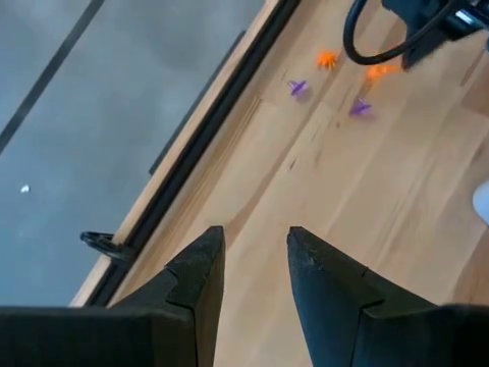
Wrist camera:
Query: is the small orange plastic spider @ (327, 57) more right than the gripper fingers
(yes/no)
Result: Yes
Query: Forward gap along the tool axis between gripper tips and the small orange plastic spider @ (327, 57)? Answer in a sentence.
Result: The remaining forward travel before the fingers are even with the small orange plastic spider @ (327, 57) is 35.6 cm.
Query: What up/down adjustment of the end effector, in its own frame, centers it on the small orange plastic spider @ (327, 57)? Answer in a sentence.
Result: For the arm to point straight at the small orange plastic spider @ (327, 57), its up/down shift in the gripper's frame is 6.6 cm up.
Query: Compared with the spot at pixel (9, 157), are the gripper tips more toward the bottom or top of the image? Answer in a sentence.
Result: The gripper tips are nearer the bottom of the image than the spot at pixel (9, 157).
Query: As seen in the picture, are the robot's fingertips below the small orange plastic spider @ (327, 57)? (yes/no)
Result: Yes.
